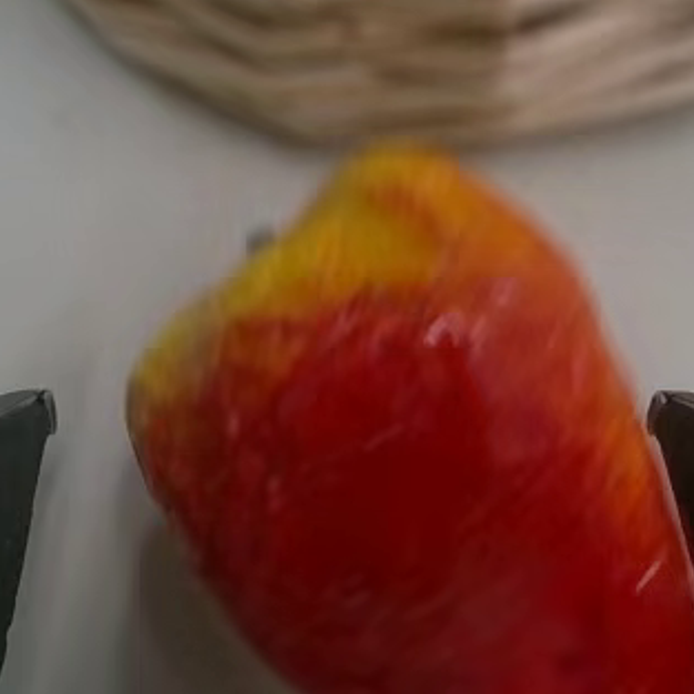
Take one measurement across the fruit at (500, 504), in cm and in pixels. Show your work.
Real size ≈ 4.1 cm
Edges: (297, 686), (628, 391)
Size in the image = √((628 - 297)² + (686 - 391)²) = 443 px
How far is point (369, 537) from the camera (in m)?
0.076
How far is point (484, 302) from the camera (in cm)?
7.7
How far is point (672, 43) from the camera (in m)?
0.118
